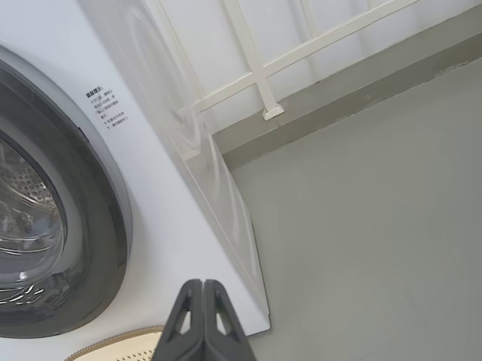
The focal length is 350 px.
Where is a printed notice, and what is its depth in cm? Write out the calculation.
Position in the image: (110, 113)
Edge pixels: (96, 87), (117, 125)
Span in pixels = sqrt((117 - 96)**2 + (125 - 87)**2) = 43 px
Physical span ~ 4.5 cm
Distance = focal length * physical span / span in pixels = 350 * 4.5 / 43 = 36.6 cm
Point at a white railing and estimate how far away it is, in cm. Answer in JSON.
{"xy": [263, 69], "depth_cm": 103.8}
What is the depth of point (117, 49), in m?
0.381
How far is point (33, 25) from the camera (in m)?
0.339
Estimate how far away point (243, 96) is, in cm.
111.1
